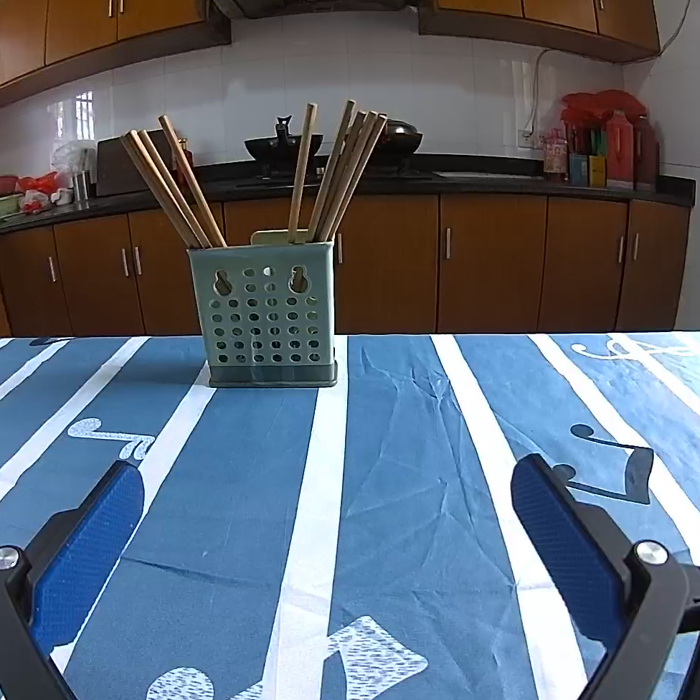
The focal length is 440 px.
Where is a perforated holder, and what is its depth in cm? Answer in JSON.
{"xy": [263, 294], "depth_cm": 39.8}
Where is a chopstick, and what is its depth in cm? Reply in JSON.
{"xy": [204, 206], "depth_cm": 35.1}
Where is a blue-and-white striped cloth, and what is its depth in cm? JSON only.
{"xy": [330, 598], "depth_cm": 21.0}
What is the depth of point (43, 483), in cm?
28.7
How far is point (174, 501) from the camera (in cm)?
28.2
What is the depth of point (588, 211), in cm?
141.5
